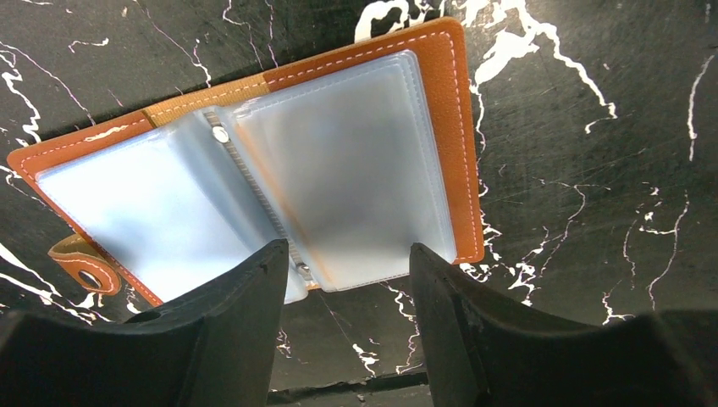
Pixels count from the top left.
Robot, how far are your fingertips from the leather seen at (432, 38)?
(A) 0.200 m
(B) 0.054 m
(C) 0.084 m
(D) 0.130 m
(C)

